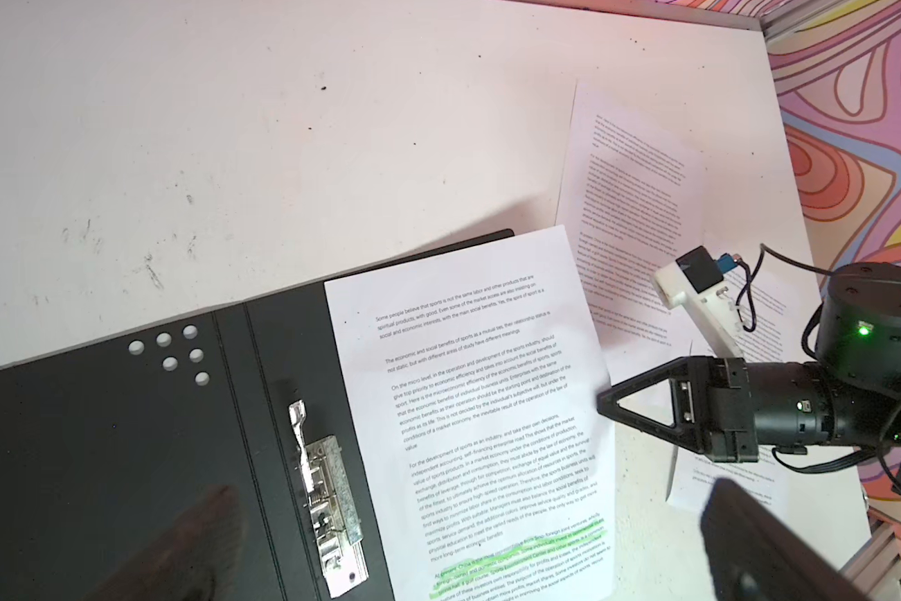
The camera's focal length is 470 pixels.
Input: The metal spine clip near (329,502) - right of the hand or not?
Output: no
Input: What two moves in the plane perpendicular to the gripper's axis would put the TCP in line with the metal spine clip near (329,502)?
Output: 3.6 inches left, 8.3 inches down
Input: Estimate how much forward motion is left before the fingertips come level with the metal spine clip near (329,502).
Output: ~6.3 inches
